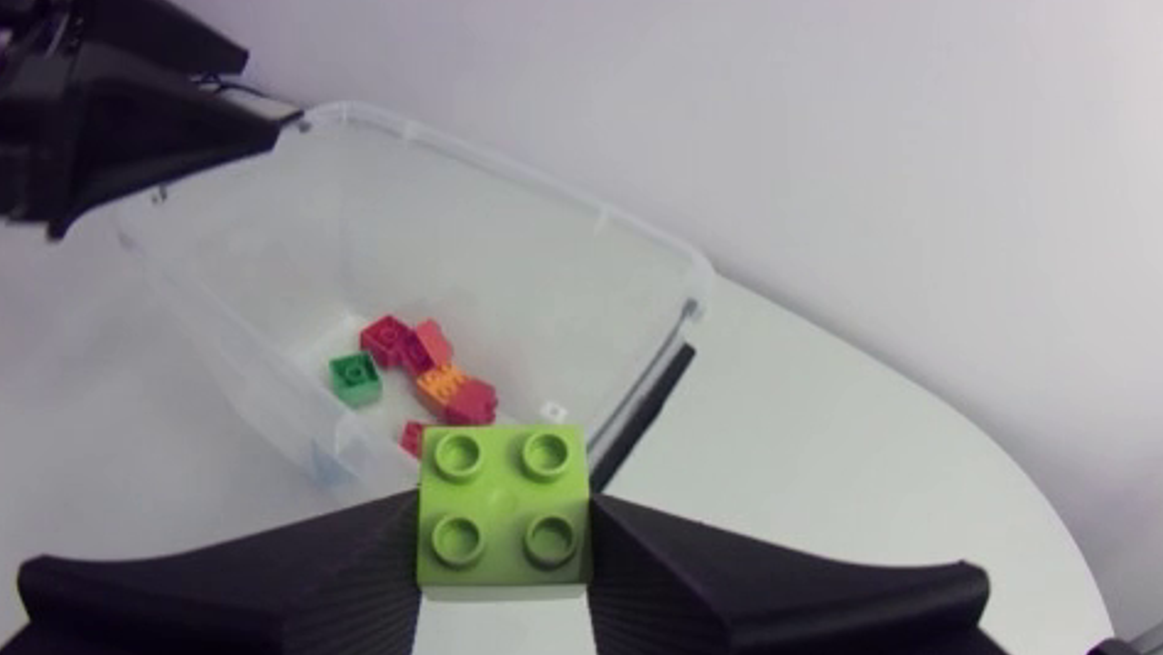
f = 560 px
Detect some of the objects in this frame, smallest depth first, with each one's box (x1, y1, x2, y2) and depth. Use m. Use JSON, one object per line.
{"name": "clear plastic bin", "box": [115, 103, 712, 500], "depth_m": 0.368}
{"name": "red toy block", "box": [444, 378, 498, 424], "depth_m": 0.372}
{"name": "red toy block", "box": [415, 319, 454, 366], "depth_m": 0.401}
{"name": "red toy block", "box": [397, 331, 439, 378], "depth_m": 0.402}
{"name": "red toy block", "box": [358, 316, 412, 368], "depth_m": 0.409}

